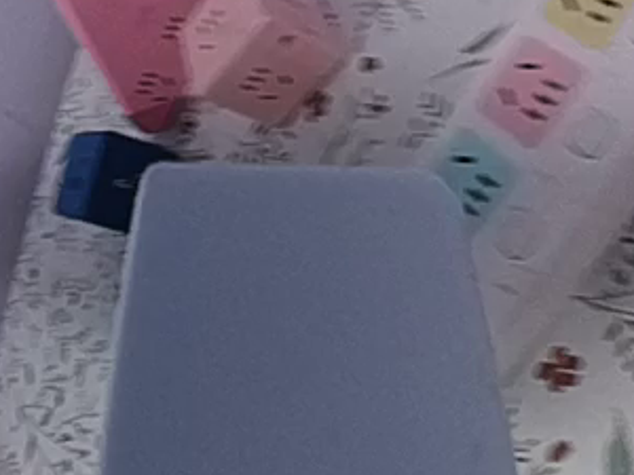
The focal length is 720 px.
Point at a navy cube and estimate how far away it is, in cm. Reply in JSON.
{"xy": [104, 161], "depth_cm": 43.8}
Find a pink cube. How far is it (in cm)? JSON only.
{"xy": [258, 43], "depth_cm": 35.0}
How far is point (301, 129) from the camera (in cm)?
38.8
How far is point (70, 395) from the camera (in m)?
0.507
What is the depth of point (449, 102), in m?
0.315
